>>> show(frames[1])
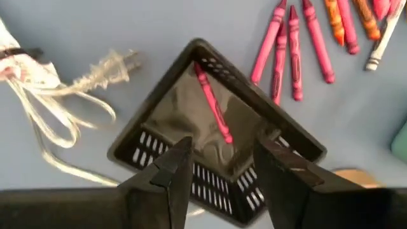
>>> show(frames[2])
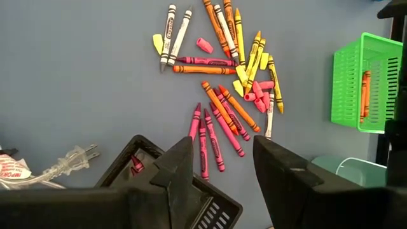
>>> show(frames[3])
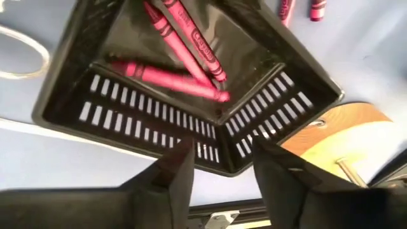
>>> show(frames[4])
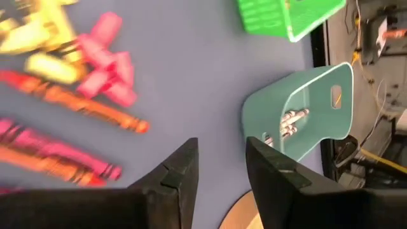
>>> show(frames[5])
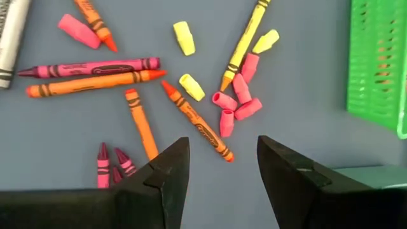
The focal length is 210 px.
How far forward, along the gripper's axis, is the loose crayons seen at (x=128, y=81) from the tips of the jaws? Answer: Roughly 0.055 m ahead of the tips.
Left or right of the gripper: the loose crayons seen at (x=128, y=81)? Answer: Left, as far as I can tell.
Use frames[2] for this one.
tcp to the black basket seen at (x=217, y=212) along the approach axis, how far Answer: 0.106 m in the pointing direction.
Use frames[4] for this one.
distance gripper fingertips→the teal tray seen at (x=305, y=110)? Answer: 0.237 m, roughly.
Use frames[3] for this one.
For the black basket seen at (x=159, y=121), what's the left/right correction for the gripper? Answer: Something like 0.044 m to the left.
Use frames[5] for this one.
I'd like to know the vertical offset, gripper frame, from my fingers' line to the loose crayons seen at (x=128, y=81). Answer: I'd say 0.025 m up.
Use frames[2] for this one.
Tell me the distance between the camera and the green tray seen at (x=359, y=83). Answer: Close to 0.310 m.
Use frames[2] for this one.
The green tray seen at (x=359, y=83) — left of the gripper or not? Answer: nope
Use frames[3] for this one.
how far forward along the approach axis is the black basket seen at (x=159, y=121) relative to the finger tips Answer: Around 0.053 m to go.
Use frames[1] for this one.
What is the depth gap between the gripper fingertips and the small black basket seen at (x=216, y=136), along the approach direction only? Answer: 0.104 m.
